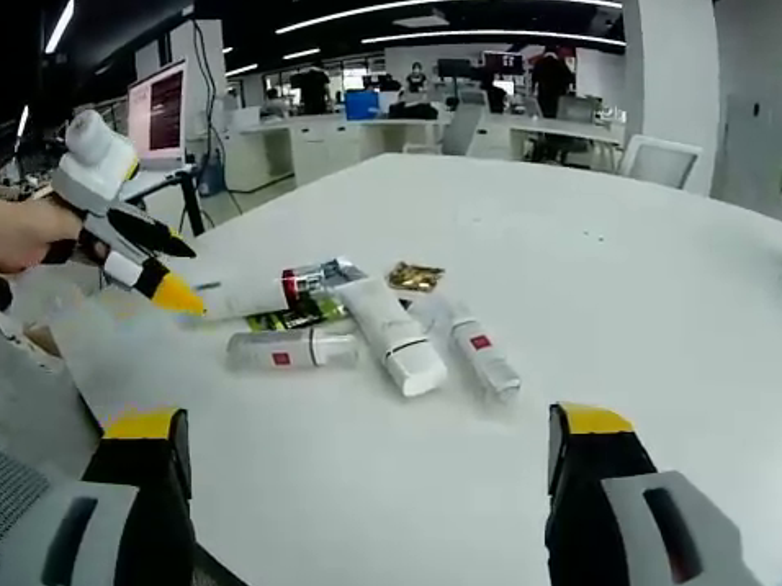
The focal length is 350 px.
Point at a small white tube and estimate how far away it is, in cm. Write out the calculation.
Pixel: (396, 338)
Opposite edges: (371, 347), (413, 321)
Size in the image = sqrt((413 - 371)^2 + (347 - 321)^2) = 49 px
Physical size: about 4.4 cm
Depth = focal length * physical size / size in the image = 350 * 4.4 / 49 = 31.4 cm
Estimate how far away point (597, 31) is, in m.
4.08
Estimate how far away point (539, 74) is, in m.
3.31
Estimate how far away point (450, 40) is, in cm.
517.4
